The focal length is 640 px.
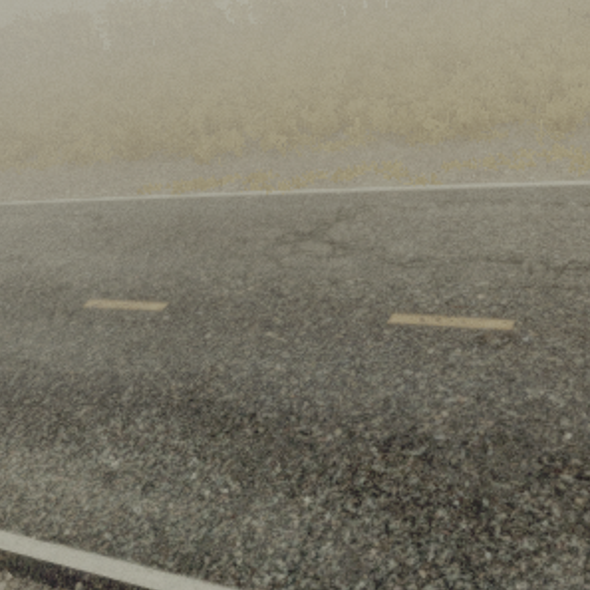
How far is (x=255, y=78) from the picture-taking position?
19.0 metres

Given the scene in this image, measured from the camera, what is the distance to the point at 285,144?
13795 millimetres

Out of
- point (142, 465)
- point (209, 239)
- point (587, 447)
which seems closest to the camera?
point (587, 447)

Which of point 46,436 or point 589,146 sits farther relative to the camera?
point 589,146

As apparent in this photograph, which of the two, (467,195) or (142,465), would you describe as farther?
(467,195)

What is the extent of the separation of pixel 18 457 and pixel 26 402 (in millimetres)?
1010

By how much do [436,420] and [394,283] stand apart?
102 inches

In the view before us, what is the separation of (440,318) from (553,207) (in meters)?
2.85

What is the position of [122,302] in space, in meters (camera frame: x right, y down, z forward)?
(-2.41, 0.17, 9.97)

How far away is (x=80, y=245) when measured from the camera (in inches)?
486

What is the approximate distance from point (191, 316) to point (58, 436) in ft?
7.27

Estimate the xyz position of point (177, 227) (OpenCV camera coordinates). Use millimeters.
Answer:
(-1912, -1110, 11848)

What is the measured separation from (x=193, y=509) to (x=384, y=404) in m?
2.09

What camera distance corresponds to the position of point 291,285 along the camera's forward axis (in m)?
8.93

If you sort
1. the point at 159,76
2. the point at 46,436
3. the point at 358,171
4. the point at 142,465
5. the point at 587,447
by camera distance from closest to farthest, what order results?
the point at 587,447 → the point at 142,465 → the point at 46,436 → the point at 358,171 → the point at 159,76

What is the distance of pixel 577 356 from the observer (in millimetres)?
5997

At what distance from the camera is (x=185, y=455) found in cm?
681

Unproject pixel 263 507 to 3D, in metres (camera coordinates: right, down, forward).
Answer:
(-0.27, 1.98, 5.88)

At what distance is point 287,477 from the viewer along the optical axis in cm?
606

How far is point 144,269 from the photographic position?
10.7 m

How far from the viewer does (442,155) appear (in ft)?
38.5

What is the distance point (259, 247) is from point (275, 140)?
4418mm

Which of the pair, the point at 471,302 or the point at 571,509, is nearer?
the point at 571,509
